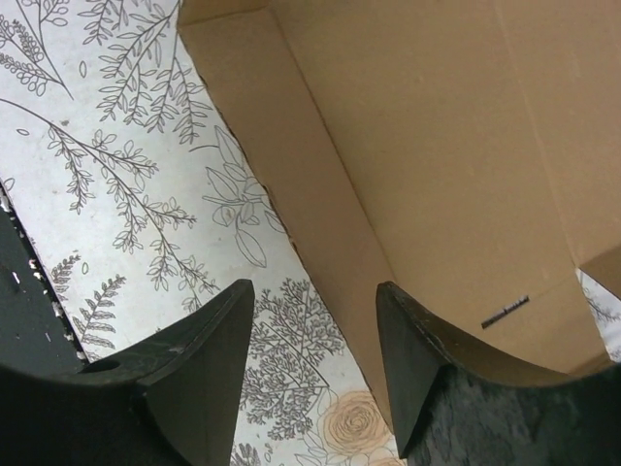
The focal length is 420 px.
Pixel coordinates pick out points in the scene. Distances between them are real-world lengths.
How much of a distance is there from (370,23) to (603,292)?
18.9cm

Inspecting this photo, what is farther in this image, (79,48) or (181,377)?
(79,48)

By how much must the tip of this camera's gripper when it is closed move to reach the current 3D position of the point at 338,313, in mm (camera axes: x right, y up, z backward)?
(12, -18, -53)

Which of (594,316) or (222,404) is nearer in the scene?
(222,404)

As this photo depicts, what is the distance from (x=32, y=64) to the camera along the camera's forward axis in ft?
0.518

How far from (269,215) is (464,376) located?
0.132 meters

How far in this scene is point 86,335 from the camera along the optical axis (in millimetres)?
184

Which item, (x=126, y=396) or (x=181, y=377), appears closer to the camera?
(x=126, y=396)

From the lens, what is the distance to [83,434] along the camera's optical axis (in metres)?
0.049

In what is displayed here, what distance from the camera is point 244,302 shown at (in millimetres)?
129

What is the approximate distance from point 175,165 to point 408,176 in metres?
0.102

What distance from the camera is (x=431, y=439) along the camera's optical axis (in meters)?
0.077

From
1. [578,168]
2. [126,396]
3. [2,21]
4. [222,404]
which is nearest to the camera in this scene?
[126,396]

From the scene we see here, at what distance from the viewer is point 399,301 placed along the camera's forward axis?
0.117 m

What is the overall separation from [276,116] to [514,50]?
4.41 inches

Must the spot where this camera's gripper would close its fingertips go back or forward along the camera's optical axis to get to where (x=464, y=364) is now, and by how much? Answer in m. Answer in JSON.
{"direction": "back", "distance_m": 0.074}

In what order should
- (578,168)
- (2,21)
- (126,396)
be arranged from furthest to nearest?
1. (578,168)
2. (2,21)
3. (126,396)

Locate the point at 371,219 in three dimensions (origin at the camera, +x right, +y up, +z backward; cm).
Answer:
(2.8, 0.6, -19.4)

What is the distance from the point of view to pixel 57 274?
17.6 cm

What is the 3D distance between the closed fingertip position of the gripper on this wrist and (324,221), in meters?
0.048

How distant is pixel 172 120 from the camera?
17.0 centimetres

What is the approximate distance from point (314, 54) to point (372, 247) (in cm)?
8.8

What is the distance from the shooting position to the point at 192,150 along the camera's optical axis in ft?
0.572

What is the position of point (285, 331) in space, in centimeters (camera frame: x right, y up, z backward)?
(-1.2, -4.7, -20.0)

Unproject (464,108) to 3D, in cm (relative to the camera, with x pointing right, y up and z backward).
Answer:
(7.0, 5.6, -18.9)

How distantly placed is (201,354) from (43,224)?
0.414 ft

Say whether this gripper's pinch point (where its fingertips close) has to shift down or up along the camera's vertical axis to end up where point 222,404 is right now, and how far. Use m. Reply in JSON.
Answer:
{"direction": "down", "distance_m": 0.022}
